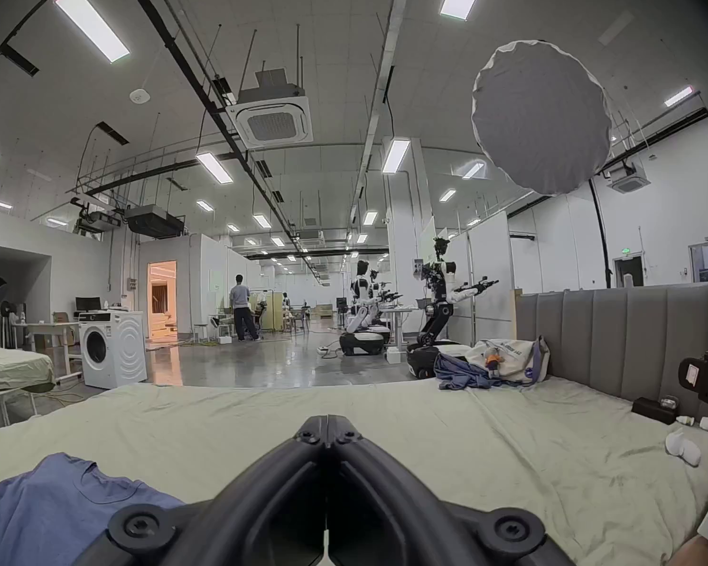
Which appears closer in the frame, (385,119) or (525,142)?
(525,142)

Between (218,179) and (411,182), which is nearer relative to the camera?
(218,179)

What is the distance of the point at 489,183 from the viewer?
753.1 centimetres

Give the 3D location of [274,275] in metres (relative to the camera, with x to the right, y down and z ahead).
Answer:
(-2.341, -0.235, 7.734)

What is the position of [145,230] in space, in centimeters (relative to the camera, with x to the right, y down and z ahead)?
(-556.9, -154.4, 575.3)

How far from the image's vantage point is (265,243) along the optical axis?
799.7 centimetres

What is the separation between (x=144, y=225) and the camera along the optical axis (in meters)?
5.55

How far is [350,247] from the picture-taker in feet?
26.88

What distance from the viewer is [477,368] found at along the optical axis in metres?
1.02

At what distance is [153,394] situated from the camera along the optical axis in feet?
2.78

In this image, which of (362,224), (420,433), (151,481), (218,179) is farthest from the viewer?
(362,224)

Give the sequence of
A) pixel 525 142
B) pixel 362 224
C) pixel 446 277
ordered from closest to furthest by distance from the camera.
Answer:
1. pixel 525 142
2. pixel 446 277
3. pixel 362 224

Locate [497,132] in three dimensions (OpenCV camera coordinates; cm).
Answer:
(82.0, -85.8, 125.1)

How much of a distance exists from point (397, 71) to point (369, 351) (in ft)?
17.35

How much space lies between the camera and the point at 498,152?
130.6cm

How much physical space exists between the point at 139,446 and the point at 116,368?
2.36 meters

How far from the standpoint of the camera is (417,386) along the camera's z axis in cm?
104.9

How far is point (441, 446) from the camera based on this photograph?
0.54m

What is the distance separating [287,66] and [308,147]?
264.2cm

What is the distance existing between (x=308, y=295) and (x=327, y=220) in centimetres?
261.3

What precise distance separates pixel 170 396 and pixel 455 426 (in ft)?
3.44

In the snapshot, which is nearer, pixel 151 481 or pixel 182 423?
pixel 151 481

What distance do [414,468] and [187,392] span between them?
96.0 cm
